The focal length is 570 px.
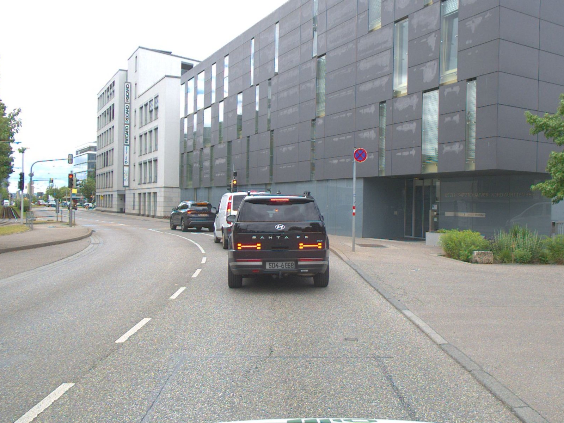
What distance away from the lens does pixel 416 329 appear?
23.5 feet

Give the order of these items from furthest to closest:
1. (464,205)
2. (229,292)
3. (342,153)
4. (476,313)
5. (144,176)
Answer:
(144,176) > (342,153) > (464,205) > (229,292) > (476,313)

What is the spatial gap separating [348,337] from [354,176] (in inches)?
839

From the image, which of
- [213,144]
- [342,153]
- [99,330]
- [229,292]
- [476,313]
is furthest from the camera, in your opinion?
[213,144]

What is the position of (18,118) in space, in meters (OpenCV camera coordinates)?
(-8.69, -2.91, 19.09)

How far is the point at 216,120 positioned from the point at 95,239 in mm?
20874

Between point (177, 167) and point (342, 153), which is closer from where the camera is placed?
point (342, 153)

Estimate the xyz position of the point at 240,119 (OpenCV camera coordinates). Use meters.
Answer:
(-3.01, -6.42, 41.86)

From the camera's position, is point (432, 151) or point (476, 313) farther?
point (432, 151)

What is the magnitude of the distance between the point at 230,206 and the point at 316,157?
506 inches

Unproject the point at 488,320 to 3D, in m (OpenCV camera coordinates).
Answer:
(2.74, 1.38, 7.47)

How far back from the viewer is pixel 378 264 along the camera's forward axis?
14156mm

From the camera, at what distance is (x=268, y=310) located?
8352 mm

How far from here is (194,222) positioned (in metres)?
31.5

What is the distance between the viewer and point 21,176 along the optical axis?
127ft

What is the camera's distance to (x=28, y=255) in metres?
17.9

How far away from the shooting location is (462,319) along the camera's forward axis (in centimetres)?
757

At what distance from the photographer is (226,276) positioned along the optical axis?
12428mm

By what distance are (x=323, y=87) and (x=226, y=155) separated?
15061mm

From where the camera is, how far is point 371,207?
27227 millimetres

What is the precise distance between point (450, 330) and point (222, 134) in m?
39.6

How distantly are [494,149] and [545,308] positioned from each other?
40.0ft

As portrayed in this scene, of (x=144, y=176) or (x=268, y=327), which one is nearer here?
(x=268, y=327)
